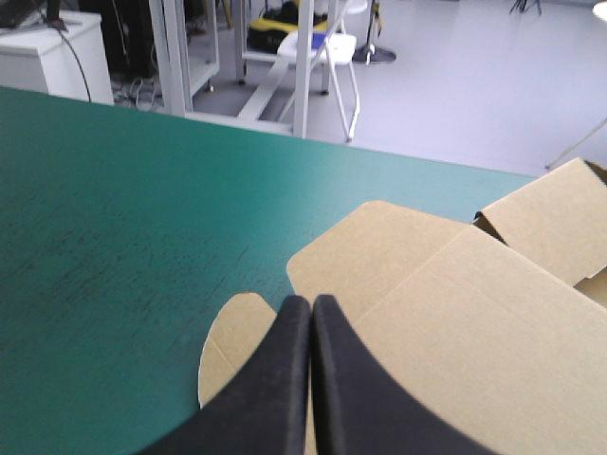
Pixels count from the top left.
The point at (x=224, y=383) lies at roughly 14.9 in from the camera.
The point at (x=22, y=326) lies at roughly 16.6 in from the camera.
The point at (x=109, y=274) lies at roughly 19.0 in from the camera.
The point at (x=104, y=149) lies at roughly 27.1 in from the camera.
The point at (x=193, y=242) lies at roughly 20.9 in from the camera.
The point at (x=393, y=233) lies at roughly 17.6 in from the camera.
